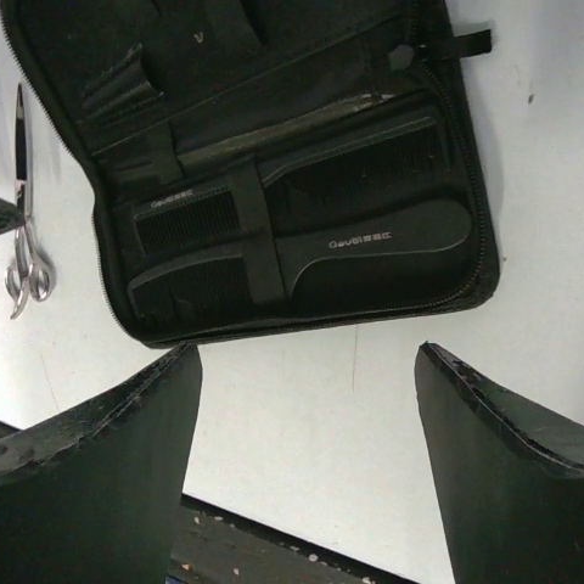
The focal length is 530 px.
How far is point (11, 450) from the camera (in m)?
0.07
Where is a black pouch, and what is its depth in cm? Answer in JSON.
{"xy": [260, 118], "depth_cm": 24.5}
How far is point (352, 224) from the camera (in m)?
0.23
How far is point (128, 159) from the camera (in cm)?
29.4
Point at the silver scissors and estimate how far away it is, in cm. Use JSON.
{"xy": [31, 270], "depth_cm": 37.6}
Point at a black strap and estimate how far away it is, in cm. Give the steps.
Location: (246, 187)
Edges: (240, 162), (270, 304)
Apparent size = √((270 - 240)² + (304 - 162)²) = 145 px
Actual size ≈ 7.1 cm
Distance from the camera = focal length · actual size / apparent size = 530 · 7.1 / 145 = 26.0 cm
